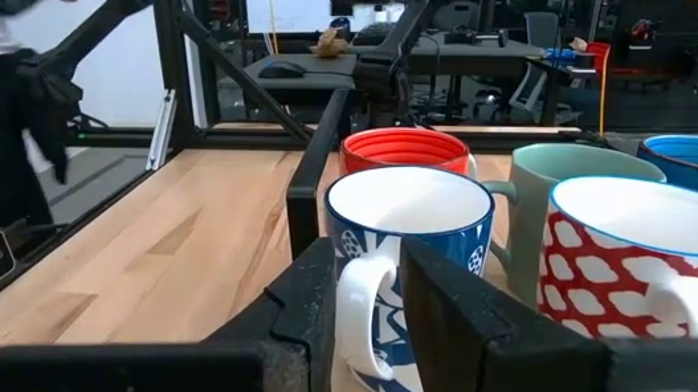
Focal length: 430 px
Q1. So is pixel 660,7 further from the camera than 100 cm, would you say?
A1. yes

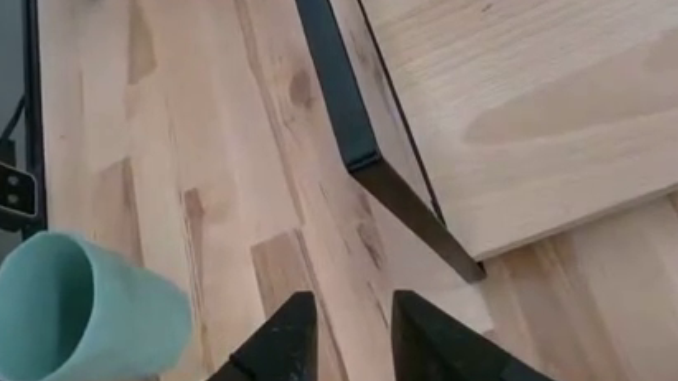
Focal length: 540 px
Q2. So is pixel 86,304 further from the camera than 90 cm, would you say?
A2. no

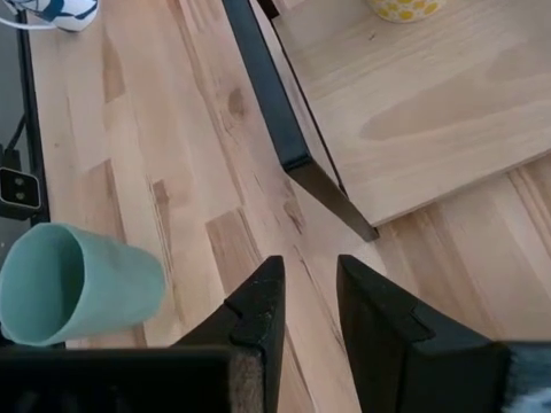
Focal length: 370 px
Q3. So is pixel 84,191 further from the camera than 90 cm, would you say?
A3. no

